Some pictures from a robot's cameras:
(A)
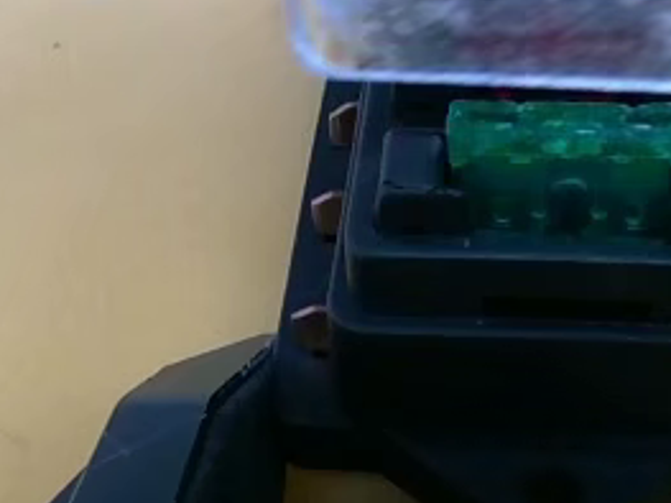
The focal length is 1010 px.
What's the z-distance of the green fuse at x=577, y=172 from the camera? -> 83 millimetres
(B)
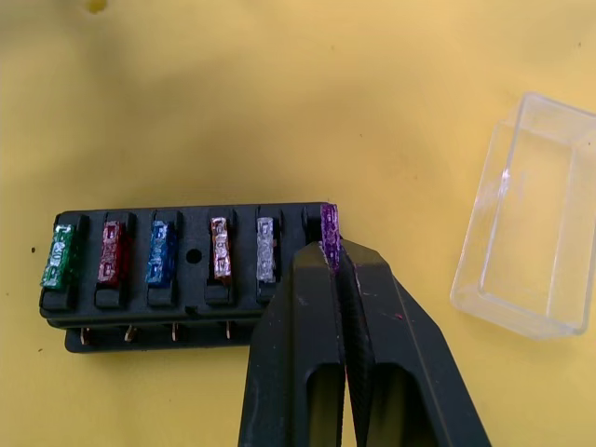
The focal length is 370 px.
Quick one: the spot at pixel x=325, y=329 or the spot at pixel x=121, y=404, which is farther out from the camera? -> the spot at pixel x=121, y=404
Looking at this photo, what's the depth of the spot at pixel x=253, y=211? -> 120 millimetres
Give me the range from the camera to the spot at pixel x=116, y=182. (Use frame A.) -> 129 millimetres
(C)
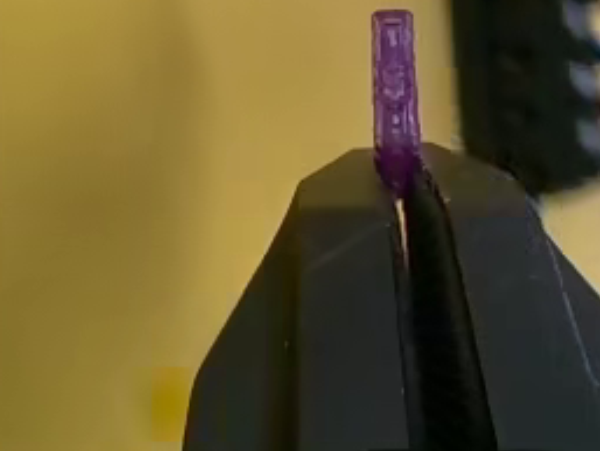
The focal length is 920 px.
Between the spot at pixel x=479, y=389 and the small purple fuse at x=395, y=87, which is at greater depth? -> the small purple fuse at x=395, y=87
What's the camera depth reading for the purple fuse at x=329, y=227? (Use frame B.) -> 106 millimetres
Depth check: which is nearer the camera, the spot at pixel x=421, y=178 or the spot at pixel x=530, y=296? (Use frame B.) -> the spot at pixel x=530, y=296
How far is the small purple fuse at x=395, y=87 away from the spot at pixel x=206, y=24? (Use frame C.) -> 56 millimetres
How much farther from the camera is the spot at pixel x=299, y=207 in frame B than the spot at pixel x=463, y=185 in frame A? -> 33 millimetres
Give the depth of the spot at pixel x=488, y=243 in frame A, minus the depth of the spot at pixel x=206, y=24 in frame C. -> -58 millimetres
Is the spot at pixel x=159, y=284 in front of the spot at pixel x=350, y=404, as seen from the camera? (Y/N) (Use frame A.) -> N
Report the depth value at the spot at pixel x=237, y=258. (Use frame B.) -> 114 millimetres
